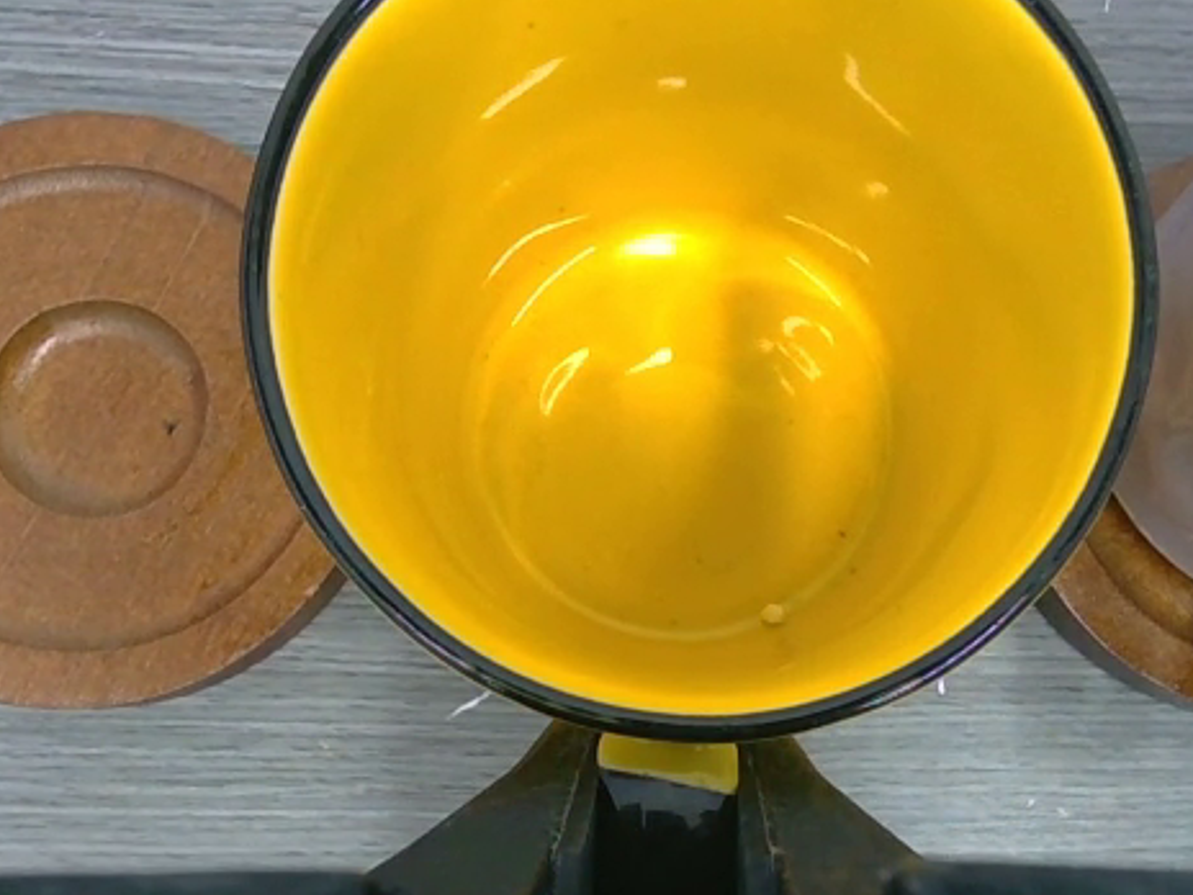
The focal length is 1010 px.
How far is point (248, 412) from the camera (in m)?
0.183
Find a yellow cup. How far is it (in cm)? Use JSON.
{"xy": [703, 317], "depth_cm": 14.8}
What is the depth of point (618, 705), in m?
0.097
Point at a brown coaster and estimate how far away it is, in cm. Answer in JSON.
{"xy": [86, 536], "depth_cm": 18.0}
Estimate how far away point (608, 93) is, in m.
0.122
